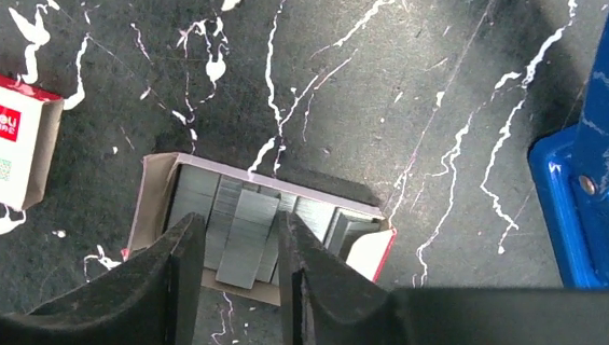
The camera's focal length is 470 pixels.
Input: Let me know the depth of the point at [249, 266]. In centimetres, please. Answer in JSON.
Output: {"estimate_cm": 15.2}
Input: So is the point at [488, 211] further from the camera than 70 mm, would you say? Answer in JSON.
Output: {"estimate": true}
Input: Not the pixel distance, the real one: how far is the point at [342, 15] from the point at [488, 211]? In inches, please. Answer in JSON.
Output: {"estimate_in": 3.2}
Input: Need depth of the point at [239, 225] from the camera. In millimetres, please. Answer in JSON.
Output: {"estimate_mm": 147}
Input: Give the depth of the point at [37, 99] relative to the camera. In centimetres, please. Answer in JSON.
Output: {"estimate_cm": 12.7}
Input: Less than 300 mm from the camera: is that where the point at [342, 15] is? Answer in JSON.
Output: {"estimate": true}
